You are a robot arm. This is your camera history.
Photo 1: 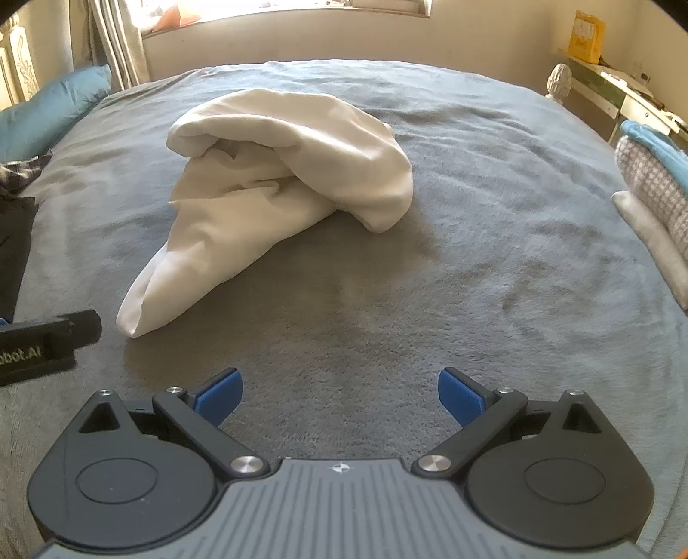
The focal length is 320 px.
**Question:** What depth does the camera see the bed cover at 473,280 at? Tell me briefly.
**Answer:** Somewhere near 10.4 inches.

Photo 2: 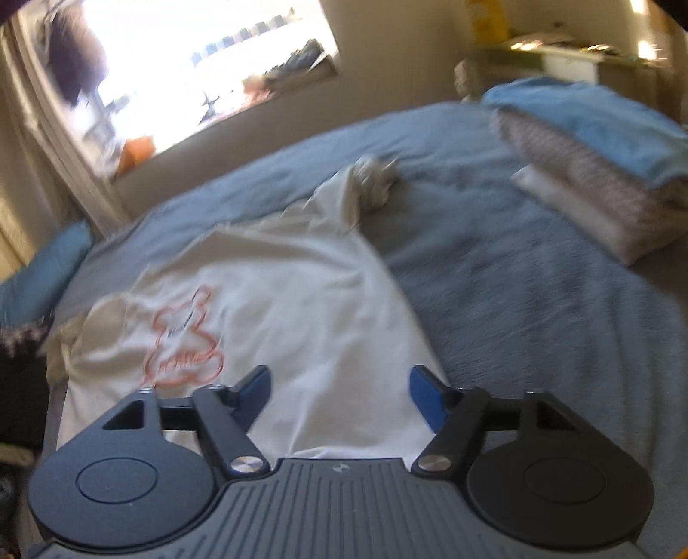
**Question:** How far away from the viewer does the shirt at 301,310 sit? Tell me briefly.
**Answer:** 13.6 inches or so.

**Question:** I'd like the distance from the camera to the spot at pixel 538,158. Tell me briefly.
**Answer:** 12.7 inches.

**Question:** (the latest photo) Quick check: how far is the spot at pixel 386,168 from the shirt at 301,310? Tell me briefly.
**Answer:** The distance is about 11.2 inches.

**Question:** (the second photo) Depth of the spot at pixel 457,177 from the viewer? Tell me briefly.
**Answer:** I'd estimate 18.3 inches.

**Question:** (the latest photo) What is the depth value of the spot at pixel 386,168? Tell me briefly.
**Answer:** Close to 19.1 inches.

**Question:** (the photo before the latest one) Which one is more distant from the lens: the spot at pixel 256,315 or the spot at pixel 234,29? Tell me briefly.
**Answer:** The spot at pixel 234,29 is further away.

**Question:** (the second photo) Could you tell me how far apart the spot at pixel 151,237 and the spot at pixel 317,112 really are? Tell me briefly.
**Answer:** roughly 42.2 inches

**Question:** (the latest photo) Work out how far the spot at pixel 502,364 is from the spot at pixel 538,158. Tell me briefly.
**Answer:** I'd say 10.8 inches.

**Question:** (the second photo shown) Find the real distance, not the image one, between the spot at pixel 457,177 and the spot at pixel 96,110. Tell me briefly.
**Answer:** I'd say 104.3 inches.

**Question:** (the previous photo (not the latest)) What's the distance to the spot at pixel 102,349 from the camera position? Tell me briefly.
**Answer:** It's 8.5 inches away.

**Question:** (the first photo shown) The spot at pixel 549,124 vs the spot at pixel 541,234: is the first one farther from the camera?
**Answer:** Yes

